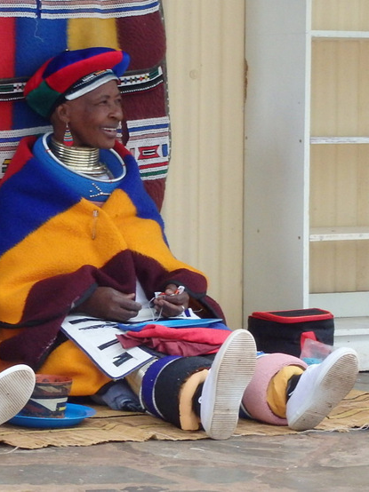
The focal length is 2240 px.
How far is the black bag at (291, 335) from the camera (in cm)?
896.1
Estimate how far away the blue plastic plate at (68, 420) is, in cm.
743.0
